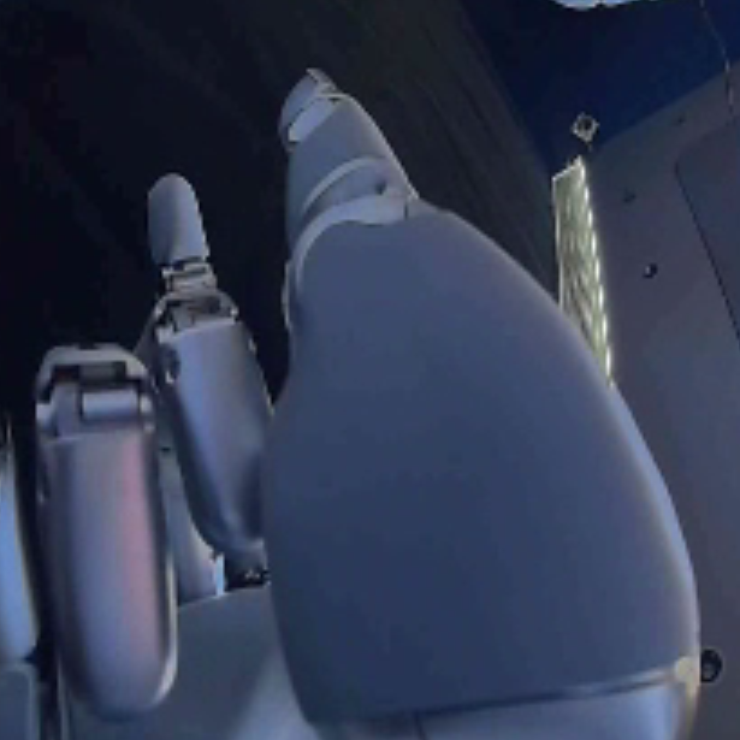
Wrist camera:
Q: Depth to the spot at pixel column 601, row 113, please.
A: Estimated at 2.396 m.
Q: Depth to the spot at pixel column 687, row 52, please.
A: Estimated at 2.154 m.
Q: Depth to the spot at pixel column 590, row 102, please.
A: Estimated at 2.383 m.
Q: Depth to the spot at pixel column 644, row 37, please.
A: Estimated at 2.178 m.
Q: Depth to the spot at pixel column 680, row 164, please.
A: Estimated at 2.067 m.
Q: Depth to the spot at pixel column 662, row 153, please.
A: Estimated at 2.180 m.
